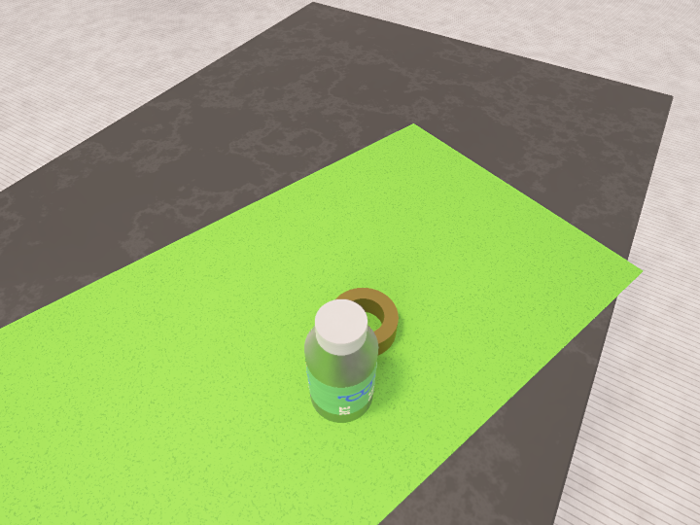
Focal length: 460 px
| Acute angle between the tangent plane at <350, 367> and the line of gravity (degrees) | 28 |
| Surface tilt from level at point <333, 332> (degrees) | 0 |
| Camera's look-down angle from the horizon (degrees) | 50 |
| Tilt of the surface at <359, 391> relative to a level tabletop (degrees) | 90 |
